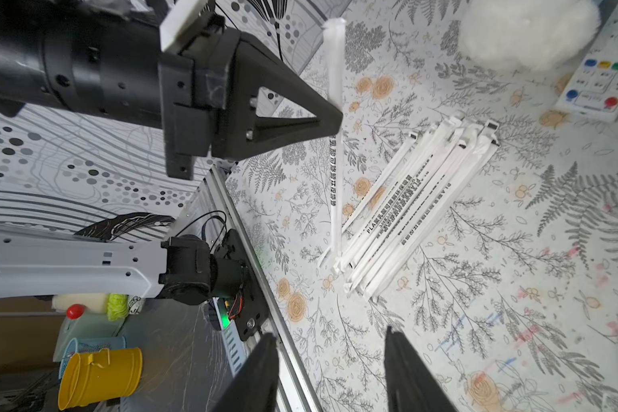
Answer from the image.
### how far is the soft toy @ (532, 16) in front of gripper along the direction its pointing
About 23.4 centimetres.

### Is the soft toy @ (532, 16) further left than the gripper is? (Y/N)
N.

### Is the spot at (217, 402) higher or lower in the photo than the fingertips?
Lower.

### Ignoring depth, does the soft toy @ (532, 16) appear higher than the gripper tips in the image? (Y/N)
Y.

